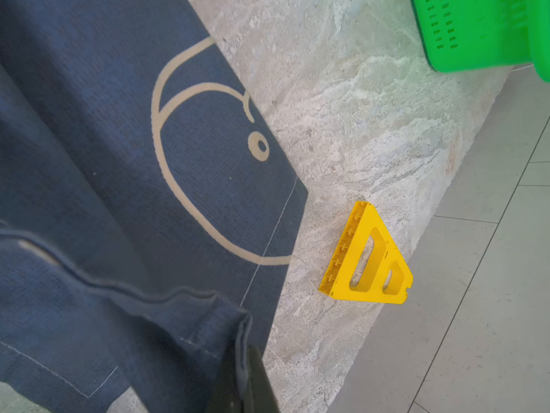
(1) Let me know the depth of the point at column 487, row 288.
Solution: Looks like 0.332 m.
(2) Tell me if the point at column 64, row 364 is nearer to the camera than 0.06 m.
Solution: no
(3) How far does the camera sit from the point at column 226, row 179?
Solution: 0.180 m from the camera.
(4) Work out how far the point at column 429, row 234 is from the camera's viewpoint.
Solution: That's 0.412 m.
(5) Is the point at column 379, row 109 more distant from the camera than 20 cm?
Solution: yes
